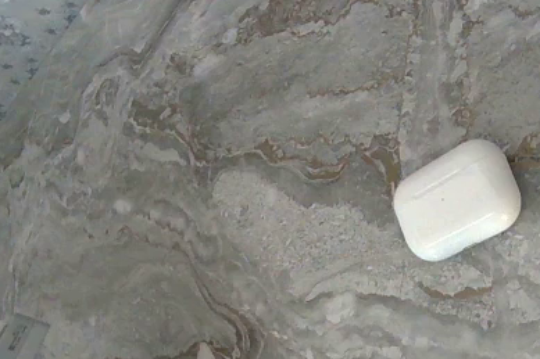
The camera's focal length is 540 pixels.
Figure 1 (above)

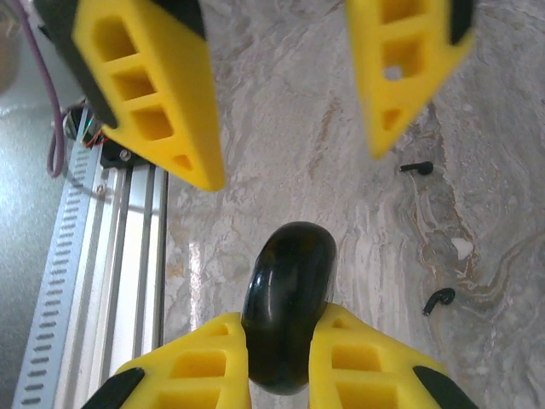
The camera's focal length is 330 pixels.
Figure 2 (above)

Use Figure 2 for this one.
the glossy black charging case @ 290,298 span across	1.9 cm
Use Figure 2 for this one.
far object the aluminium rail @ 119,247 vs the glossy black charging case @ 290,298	the aluminium rail
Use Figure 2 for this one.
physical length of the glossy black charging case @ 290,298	4.5 cm
